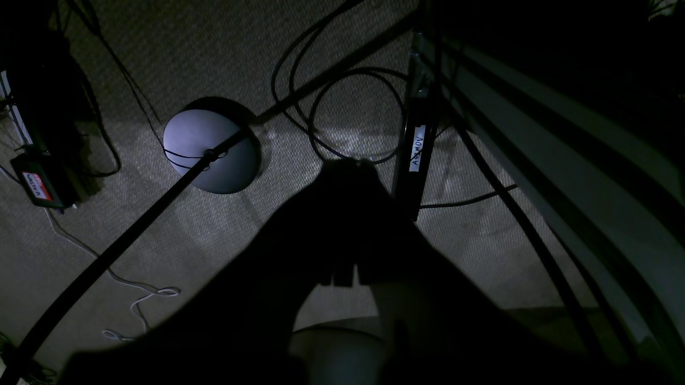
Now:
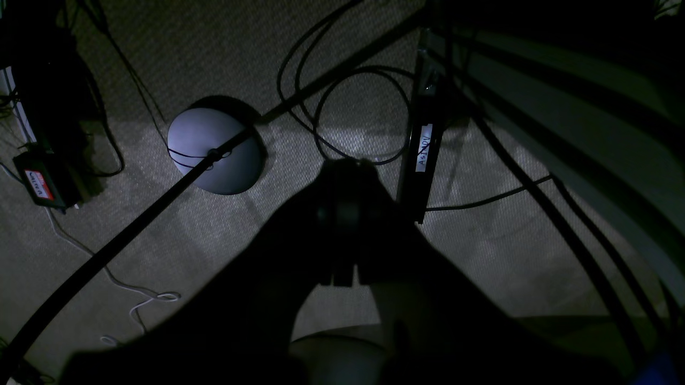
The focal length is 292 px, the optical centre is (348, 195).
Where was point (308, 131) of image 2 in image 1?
[303, 131]
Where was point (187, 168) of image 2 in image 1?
[184, 168]
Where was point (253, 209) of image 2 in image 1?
[250, 208]
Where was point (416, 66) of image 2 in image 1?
[409, 67]
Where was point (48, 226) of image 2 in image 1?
[47, 225]
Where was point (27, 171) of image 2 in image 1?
[24, 173]
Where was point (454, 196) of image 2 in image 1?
[447, 194]
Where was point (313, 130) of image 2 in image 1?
[308, 131]
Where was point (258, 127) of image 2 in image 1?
[253, 128]
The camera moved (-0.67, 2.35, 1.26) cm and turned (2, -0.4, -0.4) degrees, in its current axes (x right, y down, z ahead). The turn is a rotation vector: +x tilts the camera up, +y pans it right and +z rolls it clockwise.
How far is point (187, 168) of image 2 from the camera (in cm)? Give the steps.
Match in image 1: (184, 168)
Lens distortion: small
With the camera's turn undone = (184, 168) rotated by (-2, 0.4, 0.4) degrees = (187, 177)
Disparity in y = 177 - 168 = 9 px, too small to triangulate
Depth by eye ~ 74.4 cm
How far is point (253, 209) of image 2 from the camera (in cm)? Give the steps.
Match in image 1: (250, 208)
Lens distortion: small
With the camera's turn undone = (250, 208) rotated by (-2, 0.4, 0.4) degrees = (252, 218)
Disparity in y = 218 - 209 = 9 px, too small to triangulate
Depth by eye ~ 83.6 cm
